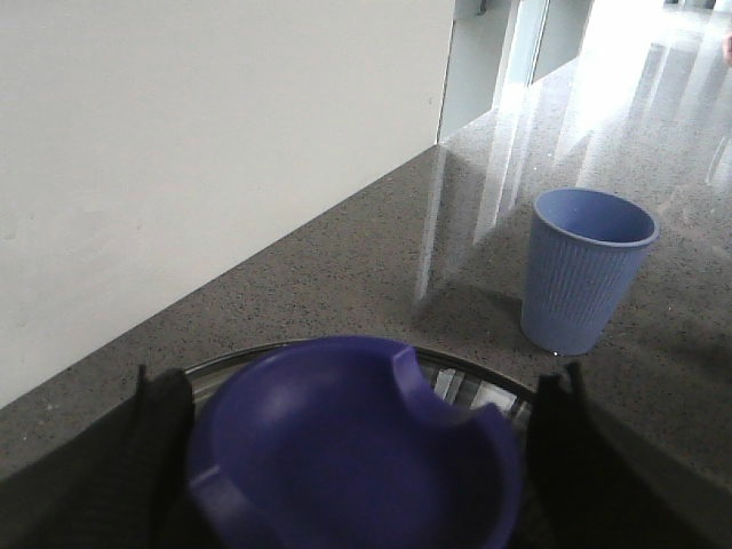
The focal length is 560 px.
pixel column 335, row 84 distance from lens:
50.8 centimetres
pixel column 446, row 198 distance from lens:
61.5 centimetres
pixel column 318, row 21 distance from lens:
45.7 centimetres
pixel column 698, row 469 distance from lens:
33.8 centimetres
